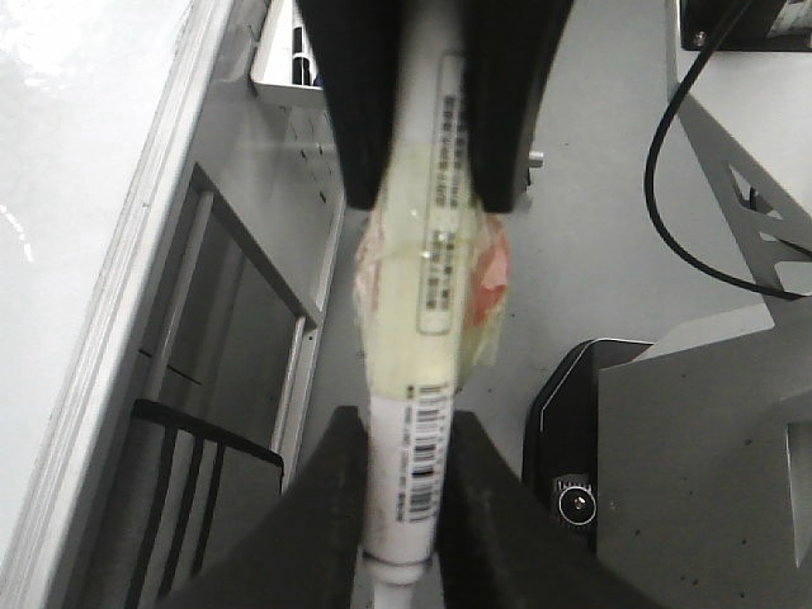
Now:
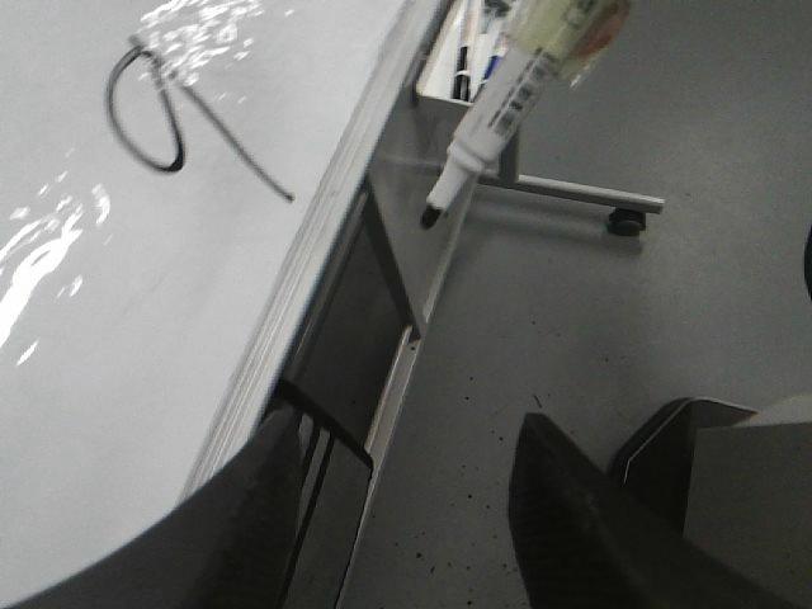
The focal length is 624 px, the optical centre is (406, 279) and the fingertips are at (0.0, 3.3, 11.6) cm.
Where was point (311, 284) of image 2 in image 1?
[133, 301]
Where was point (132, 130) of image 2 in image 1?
out of view
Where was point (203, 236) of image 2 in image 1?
out of view
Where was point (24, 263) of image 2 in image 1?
out of view
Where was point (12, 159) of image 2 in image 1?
out of view
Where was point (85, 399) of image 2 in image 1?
out of view
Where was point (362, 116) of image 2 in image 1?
[165, 119]
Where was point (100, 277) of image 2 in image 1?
out of view
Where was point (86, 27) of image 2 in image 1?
out of view
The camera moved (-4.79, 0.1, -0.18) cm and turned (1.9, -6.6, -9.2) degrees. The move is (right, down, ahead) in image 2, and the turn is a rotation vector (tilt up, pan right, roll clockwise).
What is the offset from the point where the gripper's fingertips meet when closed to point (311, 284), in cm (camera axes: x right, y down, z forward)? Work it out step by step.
In image 1: (133, 301)
Lens distortion: small
Without the rotation = (133, 301) rotated by (-1.9, 6.6, 9.2) degrees = (213, 284)
Parallax in x = 213 − 311 = -98 px
Pixels from centre = 213 − 406 = -193 px
Depth = (focal length × move right − pixels from centre × move ahead) / parallax = (624 × (-4.79) − (-193) × (-0.18)) / (-98) = (-2988.96 − 34.74) / (-98) = -3023.7 / (-98) = 30.9 cm
Right of the camera = (x − centre x) × depth / focal length = (311 − 406) × 30.9 / 624 = -4.7 cm
Down from the camera = (y − centre y) × depth / focal length = (284 − 279) × 30.9 / 624 = 0.2 cm
Offset = (right, down, depth) − fingertips = (-4.7, 0.2, 30.9) − (0.0, 3.3, 11.6) = (-4.7, -3.1, 19.3) cm
Is that point where the fingertips would close? no
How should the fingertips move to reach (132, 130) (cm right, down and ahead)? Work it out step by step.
In image 1: out of view, so can't triangulate
Estimated depth ≈ 26.3 cm
Right of the camera ≈ -11.4 cm
Down from the camera ≈ -6.2 cm
Offset = (right, down, depth) − fingertips = (-11.4, -6.2, 26.3) − (0.0, 3.3, 11.6) = (-11.4, -9.5, 14.7) cm
Is that point where the fingertips would close? no
